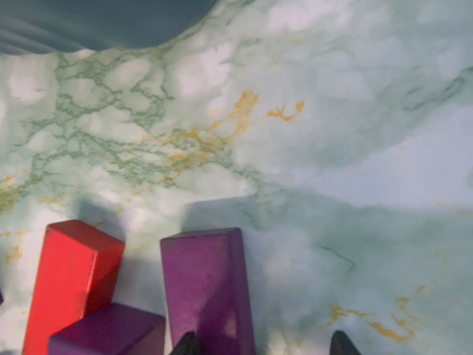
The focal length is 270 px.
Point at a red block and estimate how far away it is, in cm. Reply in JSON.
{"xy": [79, 262], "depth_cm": 11.0}
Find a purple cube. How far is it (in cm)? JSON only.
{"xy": [106, 353], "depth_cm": 9.1}
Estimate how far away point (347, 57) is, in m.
0.095
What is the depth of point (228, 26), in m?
0.106
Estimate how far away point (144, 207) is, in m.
0.118
